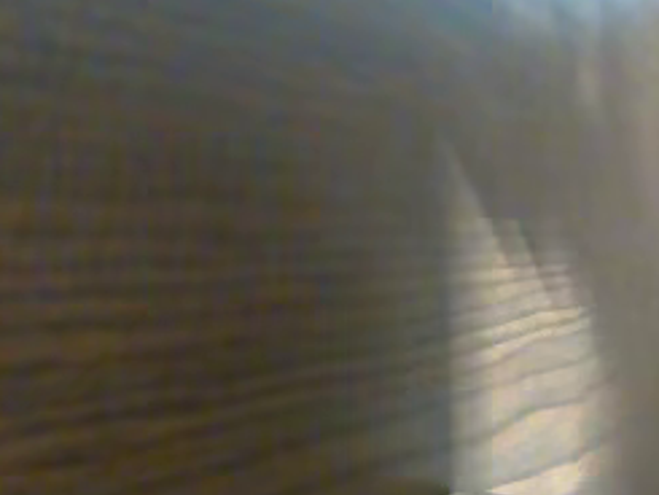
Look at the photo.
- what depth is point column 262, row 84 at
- 205 millimeters.
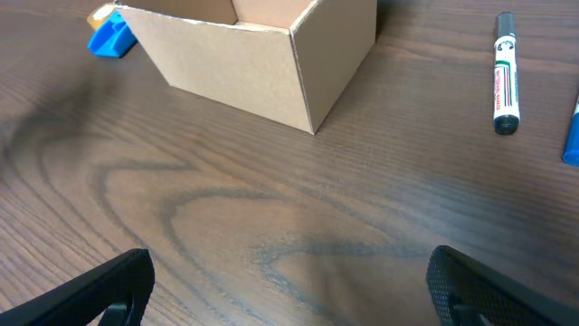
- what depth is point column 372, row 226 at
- 199 millimeters.
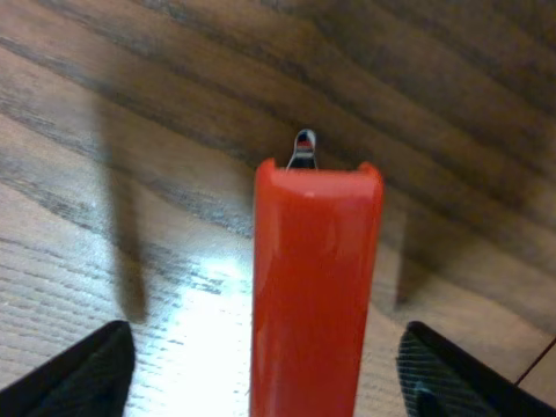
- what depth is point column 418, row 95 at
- 86 millimeters.
